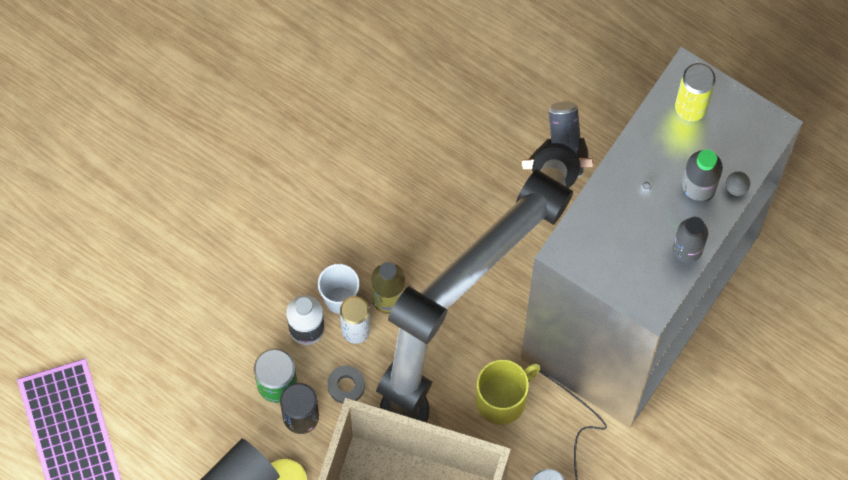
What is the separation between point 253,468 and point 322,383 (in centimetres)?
56.7

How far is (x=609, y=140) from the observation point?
17.014ft

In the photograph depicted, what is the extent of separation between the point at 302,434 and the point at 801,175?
104.9 cm

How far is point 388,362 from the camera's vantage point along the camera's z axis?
16.580 feet

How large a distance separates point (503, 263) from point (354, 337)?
31.7cm

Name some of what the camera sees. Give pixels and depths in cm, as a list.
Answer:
- bottle (690, 240): 438.3 cm

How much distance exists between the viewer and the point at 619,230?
4488 mm

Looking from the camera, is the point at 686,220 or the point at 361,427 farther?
the point at 361,427

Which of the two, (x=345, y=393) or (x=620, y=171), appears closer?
(x=620, y=171)

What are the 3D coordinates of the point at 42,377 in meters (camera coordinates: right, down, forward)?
(-0.692, 0.250, 5.028)

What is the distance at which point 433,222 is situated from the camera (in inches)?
202.18

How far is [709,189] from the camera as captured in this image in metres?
4.440

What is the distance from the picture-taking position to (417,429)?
4802mm

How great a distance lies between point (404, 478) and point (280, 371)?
299 millimetres

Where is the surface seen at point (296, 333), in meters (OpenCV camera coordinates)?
(-0.230, 0.169, 5.004)

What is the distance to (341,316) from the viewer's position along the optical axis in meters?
4.944

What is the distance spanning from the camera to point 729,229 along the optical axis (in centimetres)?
448.9
